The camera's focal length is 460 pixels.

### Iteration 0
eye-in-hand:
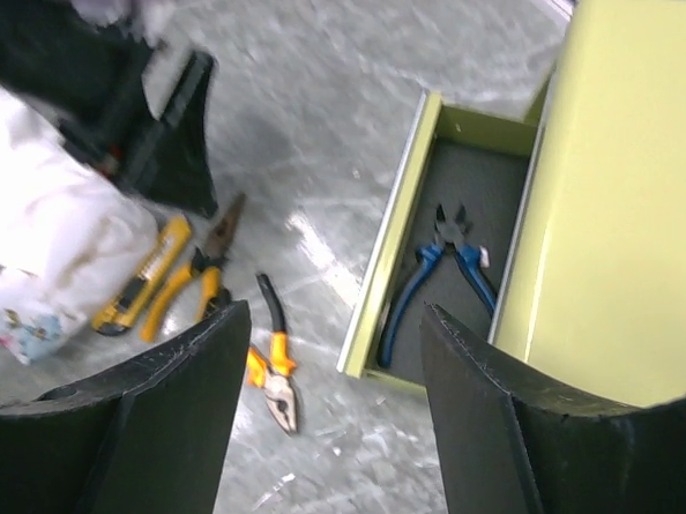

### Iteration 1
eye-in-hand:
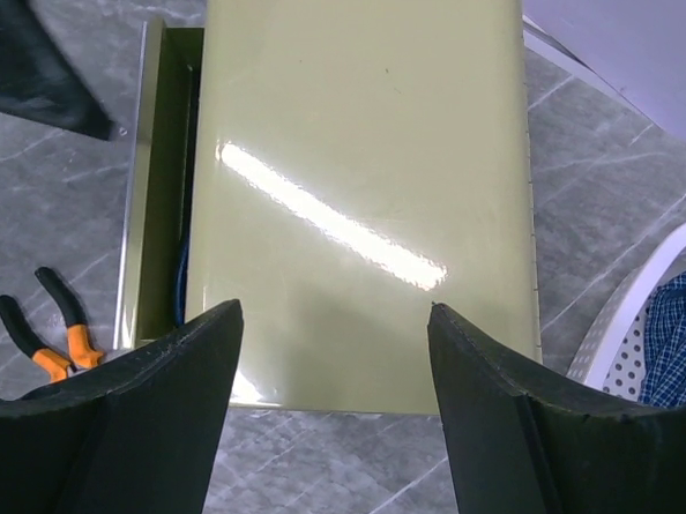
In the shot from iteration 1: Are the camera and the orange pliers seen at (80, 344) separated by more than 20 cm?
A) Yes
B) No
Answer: A) Yes
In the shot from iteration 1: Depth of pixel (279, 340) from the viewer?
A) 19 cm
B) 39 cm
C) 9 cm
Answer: A) 19 cm
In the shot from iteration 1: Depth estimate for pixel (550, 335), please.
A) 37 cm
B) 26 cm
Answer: A) 37 cm
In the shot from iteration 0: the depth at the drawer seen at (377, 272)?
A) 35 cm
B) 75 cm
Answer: A) 35 cm
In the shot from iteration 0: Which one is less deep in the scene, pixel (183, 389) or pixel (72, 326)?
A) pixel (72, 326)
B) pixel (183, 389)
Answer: B) pixel (183, 389)
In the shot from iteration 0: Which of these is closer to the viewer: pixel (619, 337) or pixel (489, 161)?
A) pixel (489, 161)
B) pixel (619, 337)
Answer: B) pixel (619, 337)
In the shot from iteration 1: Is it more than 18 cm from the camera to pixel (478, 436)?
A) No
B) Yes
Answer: A) No
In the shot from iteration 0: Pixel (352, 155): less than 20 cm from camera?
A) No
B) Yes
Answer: A) No
